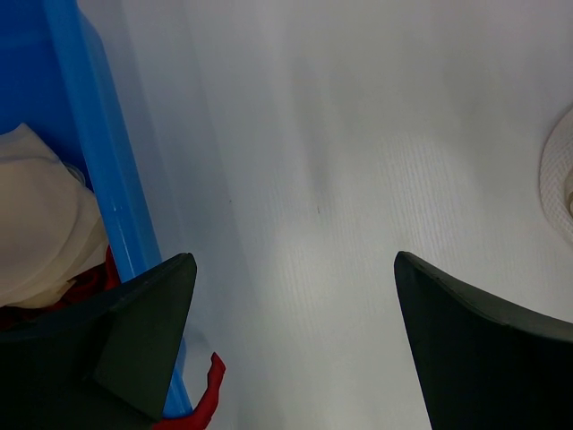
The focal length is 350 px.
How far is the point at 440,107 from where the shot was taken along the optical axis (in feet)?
1.107

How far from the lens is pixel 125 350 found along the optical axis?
0.090 metres

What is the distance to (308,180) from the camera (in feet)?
1.110

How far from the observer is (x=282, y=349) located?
14.13 inches

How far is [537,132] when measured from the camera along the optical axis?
0.347m

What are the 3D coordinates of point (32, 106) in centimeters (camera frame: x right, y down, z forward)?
(-23.0, -9.7, 30.8)

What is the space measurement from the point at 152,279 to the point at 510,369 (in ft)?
0.317

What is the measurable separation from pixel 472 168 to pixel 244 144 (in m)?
0.226

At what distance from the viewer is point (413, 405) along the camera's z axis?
378 mm

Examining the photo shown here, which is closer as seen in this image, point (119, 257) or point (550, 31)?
point (119, 257)

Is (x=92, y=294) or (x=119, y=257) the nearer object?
(x=119, y=257)

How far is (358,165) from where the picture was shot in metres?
0.340

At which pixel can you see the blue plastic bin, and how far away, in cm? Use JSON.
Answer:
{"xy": [107, 179], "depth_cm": 20.7}

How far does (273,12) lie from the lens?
31.6 centimetres

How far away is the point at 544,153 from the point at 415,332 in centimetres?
32.9

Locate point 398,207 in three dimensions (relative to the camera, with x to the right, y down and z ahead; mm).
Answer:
(107, -8, 348)

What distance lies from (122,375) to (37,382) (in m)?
0.030
